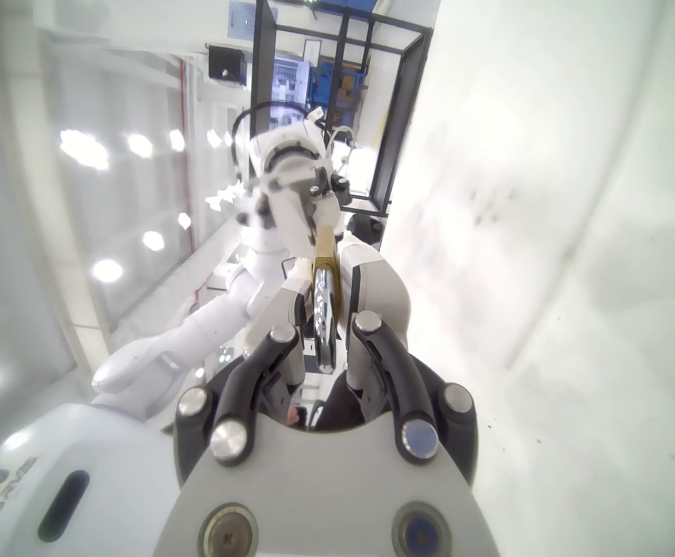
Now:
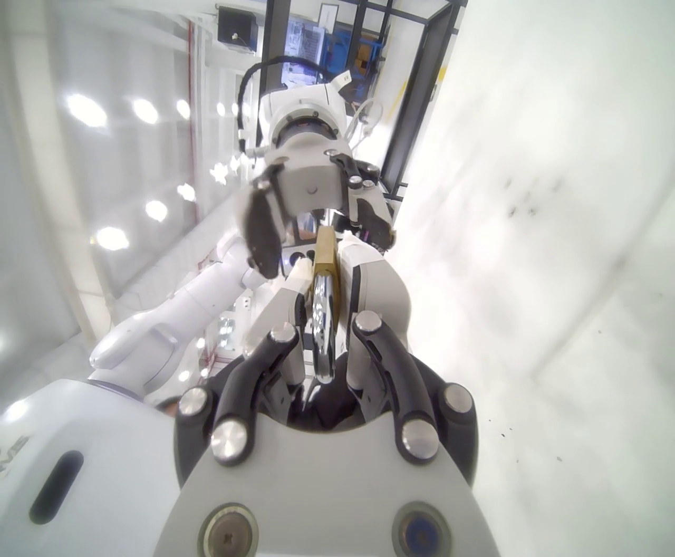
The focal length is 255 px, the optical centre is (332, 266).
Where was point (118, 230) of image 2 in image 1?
[114, 262]
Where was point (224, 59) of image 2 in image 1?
[216, 94]
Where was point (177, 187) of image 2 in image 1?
[174, 217]
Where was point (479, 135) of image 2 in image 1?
[447, 154]
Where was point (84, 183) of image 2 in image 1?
[80, 217]
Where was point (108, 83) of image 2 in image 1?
[103, 121]
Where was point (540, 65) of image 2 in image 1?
[492, 89]
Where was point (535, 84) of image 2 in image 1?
[489, 106]
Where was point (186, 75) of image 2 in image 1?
[179, 111]
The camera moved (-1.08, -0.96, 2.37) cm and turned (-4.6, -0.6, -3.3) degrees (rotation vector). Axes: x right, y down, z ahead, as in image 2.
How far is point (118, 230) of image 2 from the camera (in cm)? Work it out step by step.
Same point in image 1: (114, 262)
Lens distortion: too large to triangulate
Estimated depth ~ 371.7 cm
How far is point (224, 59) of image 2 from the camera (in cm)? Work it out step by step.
Same point in image 1: (216, 94)
Lens distortion: too large to triangulate
Estimated depth ~ 423.4 cm
